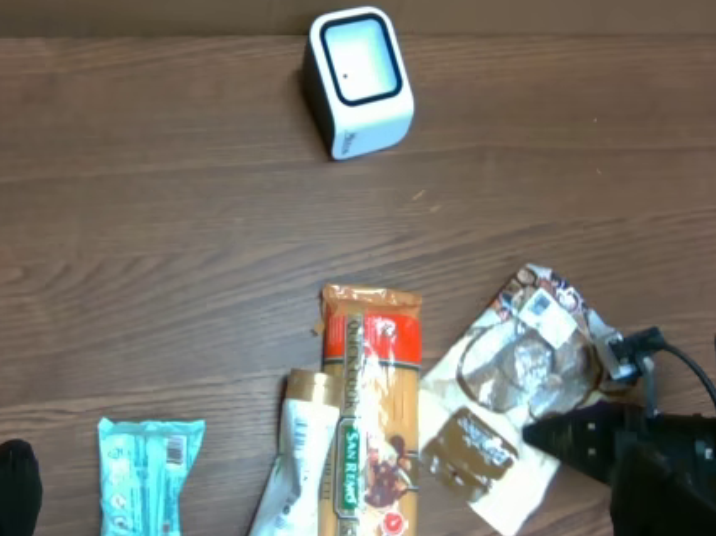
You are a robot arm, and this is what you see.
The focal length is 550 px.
Question: How far does the TCP still need to travel forward to reach the level of the package at (368, 506)?
A. 9.8 inches
B. 5.1 inches
Answer: A

Question: up or down, gripper frame, gripper line to the package at (368, 506), how far
A. up 11.5 inches
B. down 11.5 inches
Answer: B

Question: Where does the package at (368, 506) sit, left or right, with respect to the gripper?
A. right
B. left
Answer: A

